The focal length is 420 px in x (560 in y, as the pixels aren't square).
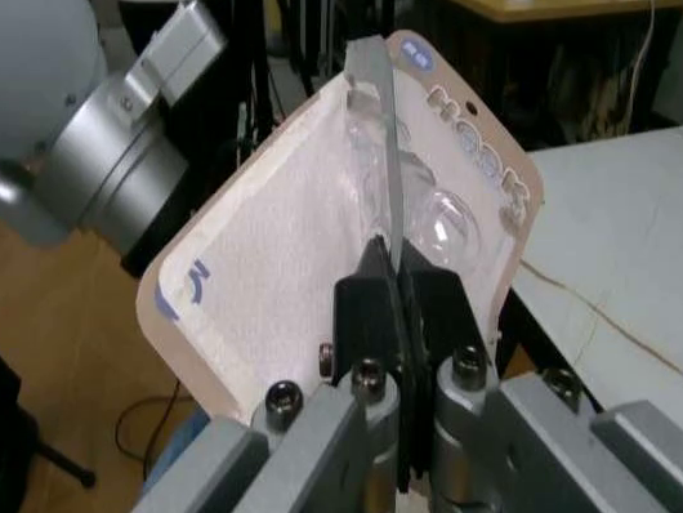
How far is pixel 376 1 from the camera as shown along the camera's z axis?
7.174 ft

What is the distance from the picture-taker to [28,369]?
1.296m

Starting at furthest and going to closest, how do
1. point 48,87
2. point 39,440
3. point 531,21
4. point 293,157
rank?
1. point 531,21
2. point 39,440
3. point 48,87
4. point 293,157

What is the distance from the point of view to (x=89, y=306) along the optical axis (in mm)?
1482

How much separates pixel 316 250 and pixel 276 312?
0.023 meters

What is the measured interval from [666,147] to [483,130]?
523 mm

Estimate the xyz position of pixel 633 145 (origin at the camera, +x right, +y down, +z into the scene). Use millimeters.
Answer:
(396, -113, 557)

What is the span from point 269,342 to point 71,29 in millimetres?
158

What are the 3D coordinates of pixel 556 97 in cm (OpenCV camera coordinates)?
(115.8, -64.4, 222.7)

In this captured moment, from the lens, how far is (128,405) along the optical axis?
47.68 inches

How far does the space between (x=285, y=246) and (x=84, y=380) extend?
1.386 m

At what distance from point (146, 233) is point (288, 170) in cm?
10.8

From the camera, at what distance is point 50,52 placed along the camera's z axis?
19.2 cm

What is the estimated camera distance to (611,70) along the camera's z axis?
1992mm

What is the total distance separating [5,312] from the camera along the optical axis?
1462 millimetres

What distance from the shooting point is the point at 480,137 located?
18.6 centimetres

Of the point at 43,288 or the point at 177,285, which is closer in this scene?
the point at 177,285

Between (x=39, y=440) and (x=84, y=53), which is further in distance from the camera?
(x=39, y=440)

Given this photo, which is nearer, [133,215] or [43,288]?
[133,215]

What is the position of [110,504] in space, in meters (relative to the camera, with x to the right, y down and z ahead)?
(-0.569, 0.457, 1.023)

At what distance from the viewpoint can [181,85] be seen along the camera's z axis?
0.216 metres

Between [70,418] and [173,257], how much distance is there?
130.9cm

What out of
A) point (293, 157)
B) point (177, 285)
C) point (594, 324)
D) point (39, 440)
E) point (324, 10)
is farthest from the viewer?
point (324, 10)
